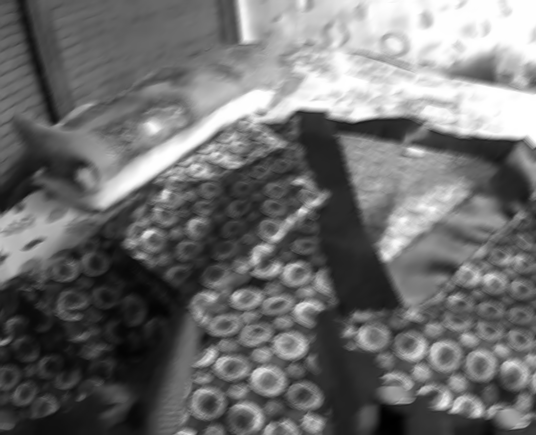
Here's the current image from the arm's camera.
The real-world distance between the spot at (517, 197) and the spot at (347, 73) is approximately 1105 mm.
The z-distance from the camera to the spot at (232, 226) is 270 mm.
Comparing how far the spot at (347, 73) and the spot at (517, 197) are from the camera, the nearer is the spot at (517, 197).
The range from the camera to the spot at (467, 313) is 200 mm.
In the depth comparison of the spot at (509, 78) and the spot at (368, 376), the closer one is the spot at (368, 376).
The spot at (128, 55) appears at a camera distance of 915 mm.
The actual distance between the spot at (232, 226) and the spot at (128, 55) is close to 842 mm.
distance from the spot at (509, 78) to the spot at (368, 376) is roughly 1938 mm
